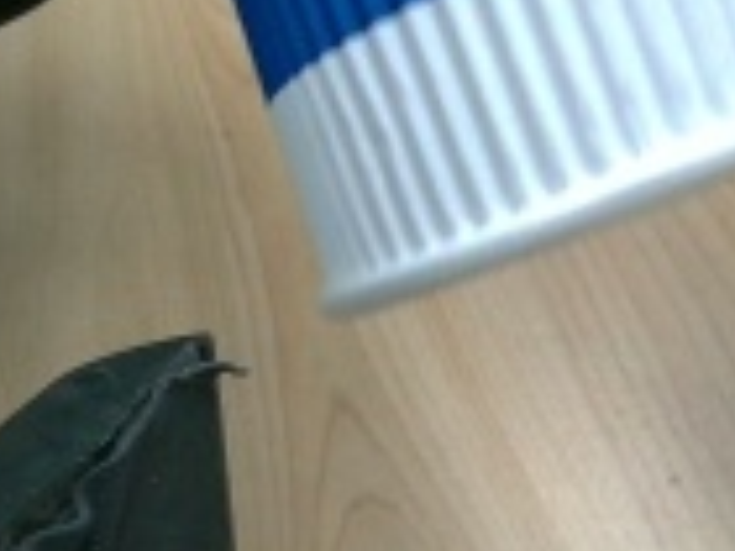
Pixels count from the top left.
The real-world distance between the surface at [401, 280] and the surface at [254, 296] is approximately twenty centimetres.
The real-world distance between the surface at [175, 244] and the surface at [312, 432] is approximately eight centimetres.
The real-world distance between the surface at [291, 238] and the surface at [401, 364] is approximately six centimetres.
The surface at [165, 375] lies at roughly eight centimetres from the camera.
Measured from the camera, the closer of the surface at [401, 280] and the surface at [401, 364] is the surface at [401, 280].
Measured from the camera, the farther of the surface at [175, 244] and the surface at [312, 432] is the surface at [175, 244].
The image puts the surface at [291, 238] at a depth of thirty-two centimetres.
